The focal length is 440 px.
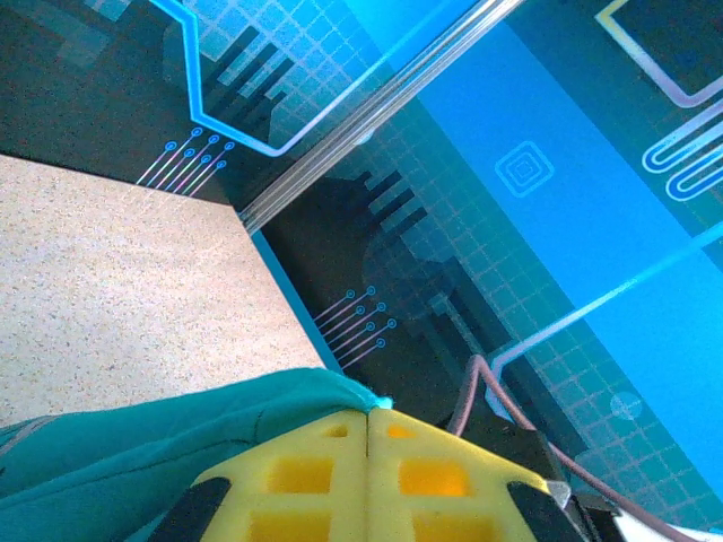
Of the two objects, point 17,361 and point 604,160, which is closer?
point 17,361

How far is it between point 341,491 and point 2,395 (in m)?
0.418

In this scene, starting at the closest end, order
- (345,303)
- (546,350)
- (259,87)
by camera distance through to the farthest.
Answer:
(259,87), (546,350), (345,303)

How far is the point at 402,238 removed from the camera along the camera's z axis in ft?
2.670

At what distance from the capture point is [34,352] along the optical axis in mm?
394

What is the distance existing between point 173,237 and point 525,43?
660mm

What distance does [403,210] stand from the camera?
0.814 metres

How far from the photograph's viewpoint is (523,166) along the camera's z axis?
73.4 cm

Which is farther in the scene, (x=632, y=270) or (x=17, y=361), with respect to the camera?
(x=632, y=270)

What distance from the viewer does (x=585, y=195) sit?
695 mm

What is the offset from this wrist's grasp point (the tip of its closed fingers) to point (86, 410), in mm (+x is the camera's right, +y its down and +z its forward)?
(-255, 95, 309)

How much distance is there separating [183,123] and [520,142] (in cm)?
53.2

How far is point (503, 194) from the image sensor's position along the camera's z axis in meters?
0.746

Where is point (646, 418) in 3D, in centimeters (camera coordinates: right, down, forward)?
(43.0, 22.3, 65.5)

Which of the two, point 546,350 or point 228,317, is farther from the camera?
point 546,350

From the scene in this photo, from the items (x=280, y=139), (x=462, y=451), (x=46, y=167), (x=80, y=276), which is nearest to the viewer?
(x=462, y=451)

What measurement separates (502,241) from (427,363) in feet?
0.823

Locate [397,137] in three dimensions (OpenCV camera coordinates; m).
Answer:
(0.067, -0.249, 0.822)

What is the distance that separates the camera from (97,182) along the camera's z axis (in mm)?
599

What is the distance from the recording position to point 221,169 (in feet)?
2.479

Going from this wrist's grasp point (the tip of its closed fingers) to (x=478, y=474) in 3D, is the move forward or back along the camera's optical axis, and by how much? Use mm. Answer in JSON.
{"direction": "back", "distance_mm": 28}

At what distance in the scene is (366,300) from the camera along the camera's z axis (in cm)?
83.9

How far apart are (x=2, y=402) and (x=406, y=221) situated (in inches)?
24.54

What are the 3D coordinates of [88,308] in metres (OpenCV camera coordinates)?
(-0.293, 0.041, 0.468)

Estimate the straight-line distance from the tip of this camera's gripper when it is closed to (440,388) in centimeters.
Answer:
72.1

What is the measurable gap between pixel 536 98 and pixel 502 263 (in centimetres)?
28.1

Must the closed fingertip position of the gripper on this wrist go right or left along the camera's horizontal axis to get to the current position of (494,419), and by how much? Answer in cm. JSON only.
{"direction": "right", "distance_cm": 7.9}
